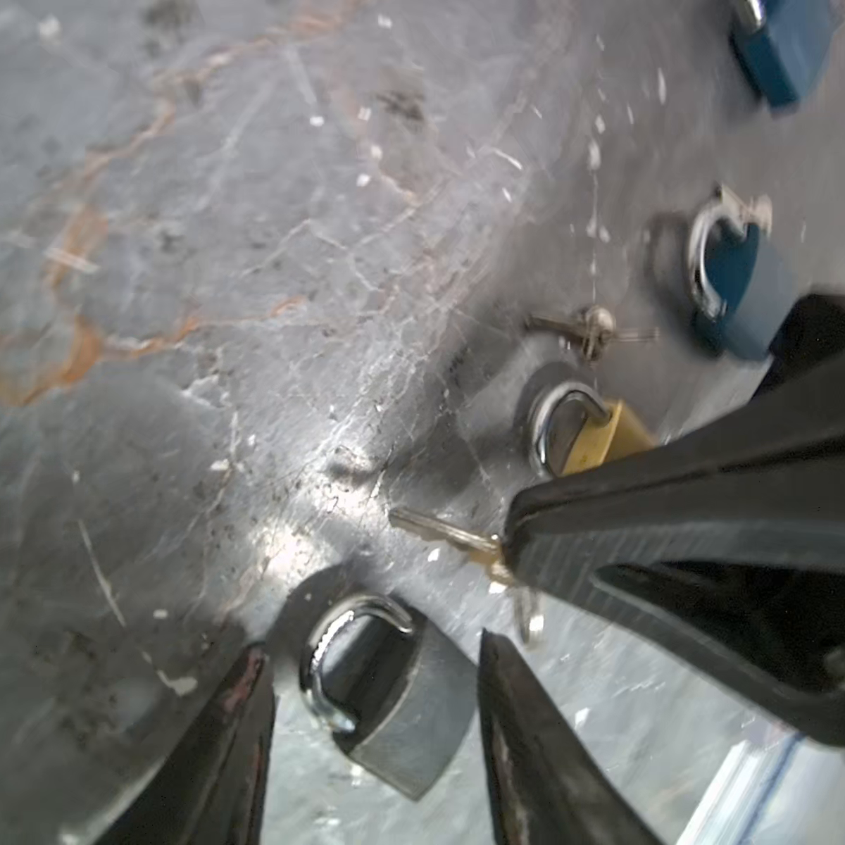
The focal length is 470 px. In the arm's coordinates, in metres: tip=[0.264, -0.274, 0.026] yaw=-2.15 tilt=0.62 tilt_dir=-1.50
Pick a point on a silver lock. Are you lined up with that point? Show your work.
Silver lock: at (398, 724)
Where the gripper would land if it went straight down: (342, 637)
Error right in the picture ≈ 0.008 m
Error up in the picture ≈ -0.016 m
Picture right, in the arm's axes = (cos(yaw), sin(yaw)) = (cos(-2.15), sin(-2.15)) = (-0.547, -0.837)
Picture up, in the arm's axes = (-sin(yaw), cos(yaw)) = (0.837, -0.547)
Move = error right · picture right + error up · picture up = 0.008 · (-0.547, -0.837) + (-0.016) · (0.837, -0.547) = (-0.018, 0.002) m
Goal = tip + move = (0.264, -0.274) + (-0.018, 0.002) = (0.246, -0.272) m
Length of the move = √((-0.018)² + 0.002²) = 0.018 m
Lined up (within 0.02 m)? 0.018 < 0.02, so yes
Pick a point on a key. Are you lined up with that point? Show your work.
Key: at (433, 529)
Where the gripper would land if it went straight down: (342, 637)
Error right in the picture ≈ 0.024 m
Error up in the picture ≈ 0.019 m
Picture right, in the arm's axes = (cos(yaw), sin(yaw)) = (cos(-2.15), sin(-2.15)) = (-0.547, -0.837)
Picture up, in the arm's axes = (-sin(yaw), cos(yaw)) = (0.837, -0.547)
Move = error right · picture right + error up · picture up = 0.024 · (-0.547, -0.837) + 0.019 · (0.837, -0.547) = (0.003, -0.030) m
Goal = tip + move = (0.264, -0.274) + (0.003, -0.030) = (0.267, -0.304) m
Length of the move = √(0.003² + (-0.030)²) = 0.030 m
Lined up (within 0.02 m)? 0.030 ≥ 0.02, so no
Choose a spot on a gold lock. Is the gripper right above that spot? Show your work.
Gold lock: at (602, 439)
Where the gripper would land if it went straight down: (342, 637)
Error right in the picture ≈ 0.080 m
Error up in the picture ≈ 0.036 m
Picture right, in the arm's axes = (cos(yaw), sin(yaw)) = (cos(-2.15), sin(-2.15)) = (-0.547, -0.837)
Picture up, in the arm's axes = (-sin(yaw), cos(yaw)) = (0.837, -0.547)
Move = error right · picture right + error up · picture up = 0.080 · (-0.547, -0.837) + 0.036 · (0.837, -0.547) = (-0.014, -0.087) m
Goal = tip + move = (0.264, -0.274) + (-0.014, -0.087) = (0.250, -0.361) m
Length of the move = √((-0.014)² + (-0.087)²) = 0.088 m
Lined up (within 0.02 m)? 0.088 ≥ 0.02, so no
